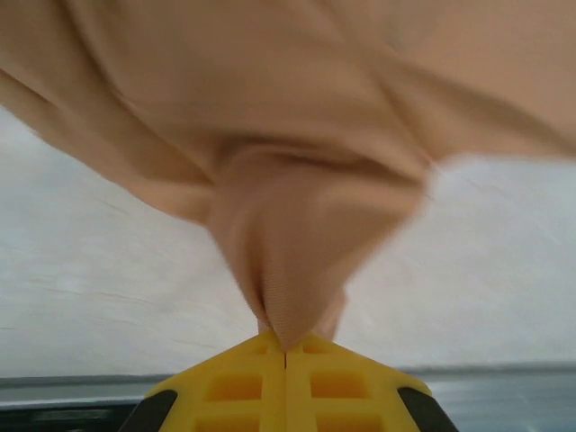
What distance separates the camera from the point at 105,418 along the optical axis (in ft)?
0.827

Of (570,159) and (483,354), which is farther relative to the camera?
(483,354)

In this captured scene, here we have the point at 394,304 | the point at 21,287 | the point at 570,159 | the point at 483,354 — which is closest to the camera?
the point at 570,159

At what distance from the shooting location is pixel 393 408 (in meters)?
0.057

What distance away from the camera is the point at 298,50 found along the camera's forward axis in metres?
0.100

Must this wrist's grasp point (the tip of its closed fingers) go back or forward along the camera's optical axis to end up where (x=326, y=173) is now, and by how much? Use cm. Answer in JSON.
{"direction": "forward", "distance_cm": 2.8}

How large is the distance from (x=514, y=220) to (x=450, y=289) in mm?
50

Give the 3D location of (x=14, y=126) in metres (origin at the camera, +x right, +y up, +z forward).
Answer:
(-0.085, 0.029, 0.110)

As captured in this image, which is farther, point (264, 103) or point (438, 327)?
point (438, 327)

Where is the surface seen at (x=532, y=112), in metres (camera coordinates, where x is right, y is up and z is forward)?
(0.083, 0.035, 0.117)

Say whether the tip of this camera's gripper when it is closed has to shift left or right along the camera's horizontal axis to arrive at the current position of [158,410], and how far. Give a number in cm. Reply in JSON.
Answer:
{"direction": "left", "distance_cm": 2.1}

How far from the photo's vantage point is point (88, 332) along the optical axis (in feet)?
0.621

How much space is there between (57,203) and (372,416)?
0.130 metres

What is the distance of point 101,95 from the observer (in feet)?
0.343

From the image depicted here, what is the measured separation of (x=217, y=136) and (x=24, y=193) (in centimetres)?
7.6

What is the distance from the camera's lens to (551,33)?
103 millimetres

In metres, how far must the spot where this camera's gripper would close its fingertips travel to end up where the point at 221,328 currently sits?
0.111

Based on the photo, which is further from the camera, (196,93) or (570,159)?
(570,159)

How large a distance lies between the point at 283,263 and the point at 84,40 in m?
0.083

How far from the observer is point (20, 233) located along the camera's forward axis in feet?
0.458

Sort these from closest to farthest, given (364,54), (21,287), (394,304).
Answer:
(364,54)
(21,287)
(394,304)

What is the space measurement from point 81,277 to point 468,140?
169mm

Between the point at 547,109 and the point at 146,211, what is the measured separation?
0.147 meters

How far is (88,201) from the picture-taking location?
0.432ft

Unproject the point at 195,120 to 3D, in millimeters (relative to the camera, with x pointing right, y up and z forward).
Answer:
(-27, 30, 110)

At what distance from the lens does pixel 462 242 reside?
0.162 metres

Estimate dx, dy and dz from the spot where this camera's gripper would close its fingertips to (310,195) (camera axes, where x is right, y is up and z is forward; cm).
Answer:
(0.9, 4.2, 2.6)
